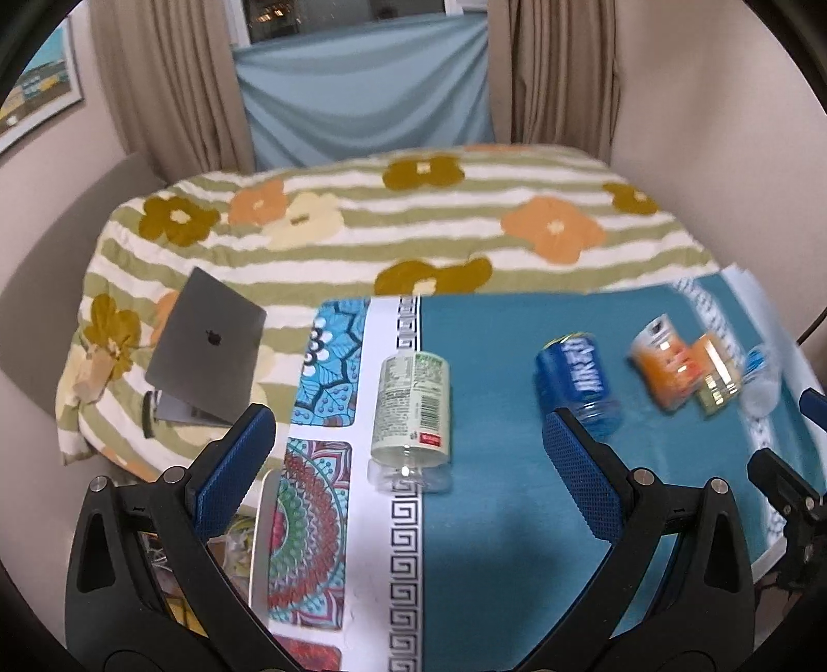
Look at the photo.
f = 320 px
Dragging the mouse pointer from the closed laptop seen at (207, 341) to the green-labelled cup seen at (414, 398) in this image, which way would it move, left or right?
right
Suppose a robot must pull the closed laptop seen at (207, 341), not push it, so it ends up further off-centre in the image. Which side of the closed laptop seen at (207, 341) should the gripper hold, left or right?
left
